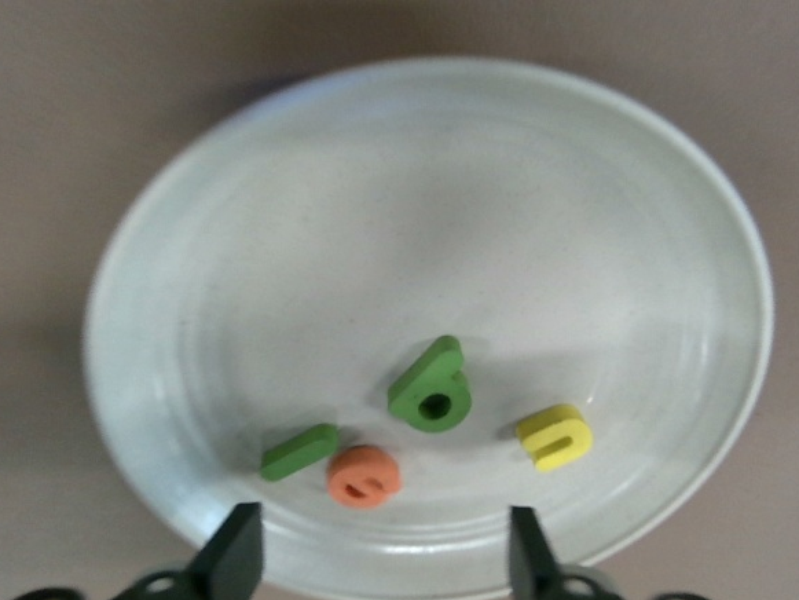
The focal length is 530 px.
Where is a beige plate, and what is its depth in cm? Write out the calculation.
Location: (421, 179)
Opposite edges: (85, 333), (772, 333)
Apparent span = 772 - 85 = 687 px
Actual span ~ 18.9 cm
Depth = focal length * actual span / apparent span = 530 * 18.9 / 687 = 14.6 cm
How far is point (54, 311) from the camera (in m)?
0.165
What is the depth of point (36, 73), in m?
0.130
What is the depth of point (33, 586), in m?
0.236
